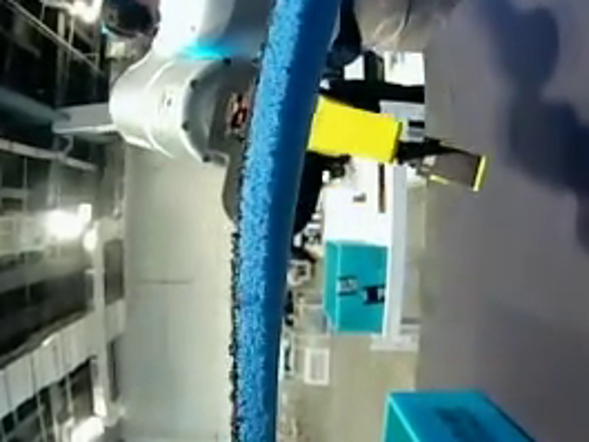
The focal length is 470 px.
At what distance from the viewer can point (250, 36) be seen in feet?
1.375

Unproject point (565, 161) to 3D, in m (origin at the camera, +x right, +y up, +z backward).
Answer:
(0.290, 0.075, -0.444)

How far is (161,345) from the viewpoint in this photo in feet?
24.784

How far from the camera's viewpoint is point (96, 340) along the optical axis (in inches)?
295.27

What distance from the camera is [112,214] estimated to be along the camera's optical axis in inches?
303.38

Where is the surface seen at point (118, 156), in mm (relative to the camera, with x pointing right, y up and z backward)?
(-2984, 1185, -7681)

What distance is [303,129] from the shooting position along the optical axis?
6.3 cm

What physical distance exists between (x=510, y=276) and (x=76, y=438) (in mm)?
8383

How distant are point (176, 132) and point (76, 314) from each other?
8058 millimetres

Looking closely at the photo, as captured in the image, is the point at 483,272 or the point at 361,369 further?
the point at 361,369

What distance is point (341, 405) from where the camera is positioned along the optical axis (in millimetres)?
5363

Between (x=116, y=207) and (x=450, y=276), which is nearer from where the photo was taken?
(x=450, y=276)

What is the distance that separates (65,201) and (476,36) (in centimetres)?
773.2

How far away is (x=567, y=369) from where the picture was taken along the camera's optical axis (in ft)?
1.342

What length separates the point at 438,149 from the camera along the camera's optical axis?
0.943 feet

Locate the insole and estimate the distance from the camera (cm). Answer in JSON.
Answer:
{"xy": [276, 249], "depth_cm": 6.5}

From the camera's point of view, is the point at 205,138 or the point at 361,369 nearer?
the point at 205,138

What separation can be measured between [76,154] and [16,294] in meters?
2.700
